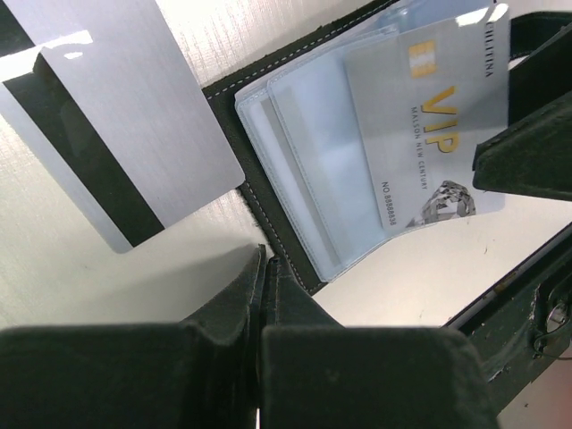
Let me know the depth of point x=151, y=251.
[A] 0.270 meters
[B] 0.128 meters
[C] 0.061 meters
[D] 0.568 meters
[B]
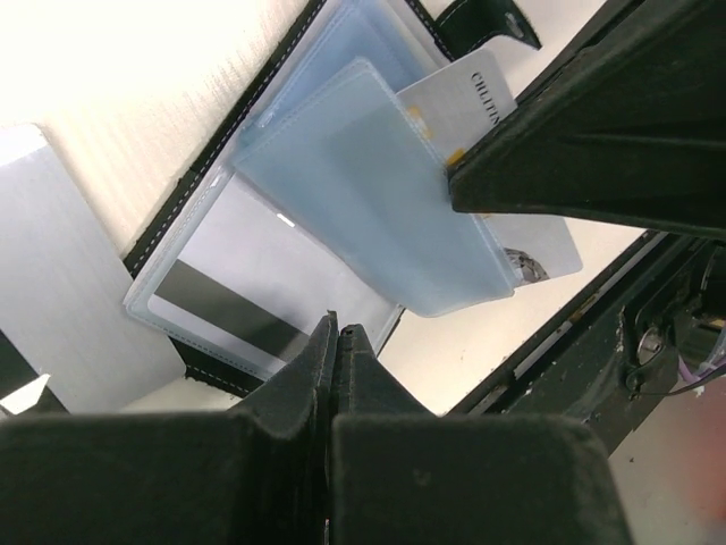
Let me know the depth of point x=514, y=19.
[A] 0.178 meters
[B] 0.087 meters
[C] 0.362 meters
[A]
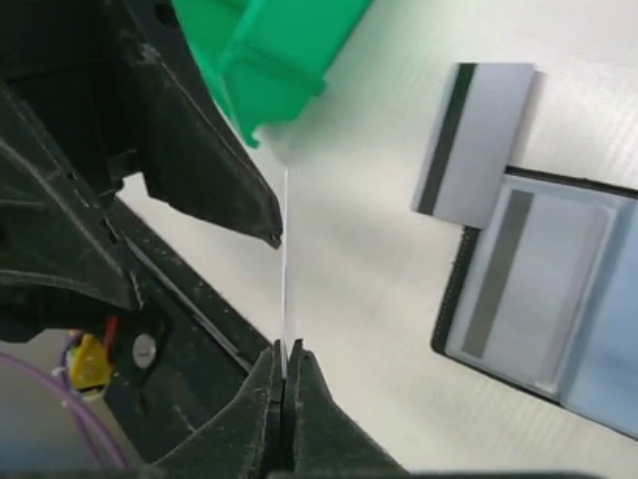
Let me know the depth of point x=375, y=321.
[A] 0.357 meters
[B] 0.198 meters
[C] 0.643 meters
[A]
